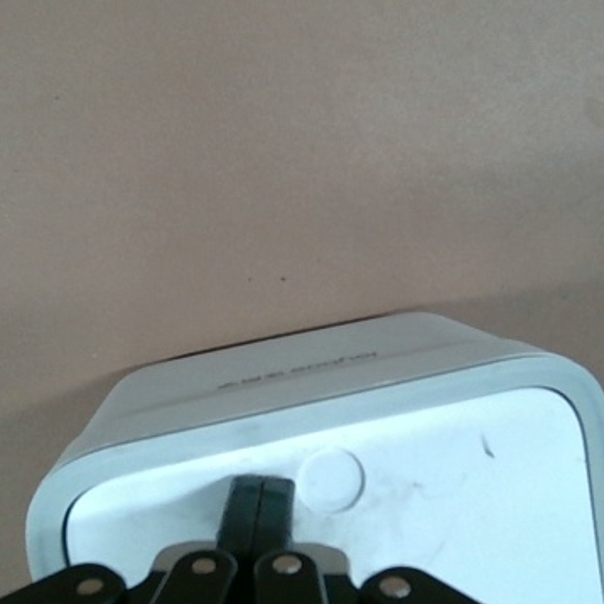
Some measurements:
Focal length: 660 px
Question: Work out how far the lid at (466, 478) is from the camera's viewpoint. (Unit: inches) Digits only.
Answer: 6.2

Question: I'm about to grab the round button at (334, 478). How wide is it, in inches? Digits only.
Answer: 0.6

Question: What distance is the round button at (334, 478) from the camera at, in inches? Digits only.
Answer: 6.1

